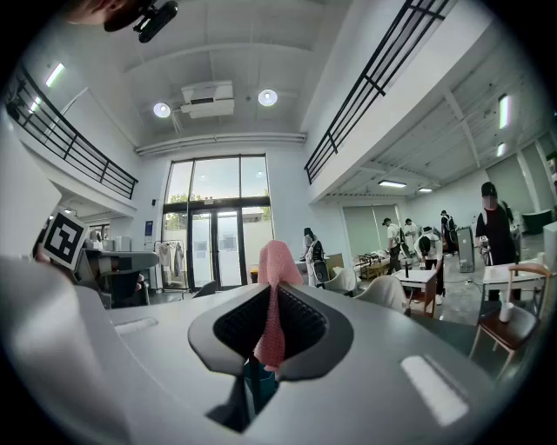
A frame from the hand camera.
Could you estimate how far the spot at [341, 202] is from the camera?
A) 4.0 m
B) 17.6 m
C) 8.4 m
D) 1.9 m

A)

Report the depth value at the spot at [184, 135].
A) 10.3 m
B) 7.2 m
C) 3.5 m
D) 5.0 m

C)

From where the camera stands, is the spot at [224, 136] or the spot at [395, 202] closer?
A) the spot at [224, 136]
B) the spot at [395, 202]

A)

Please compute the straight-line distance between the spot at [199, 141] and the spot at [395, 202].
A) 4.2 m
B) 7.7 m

B)

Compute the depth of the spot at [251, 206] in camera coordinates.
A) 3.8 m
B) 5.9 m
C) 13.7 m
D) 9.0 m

A)

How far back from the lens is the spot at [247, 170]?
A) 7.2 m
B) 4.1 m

B)

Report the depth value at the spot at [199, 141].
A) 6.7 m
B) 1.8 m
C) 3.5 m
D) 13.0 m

C)

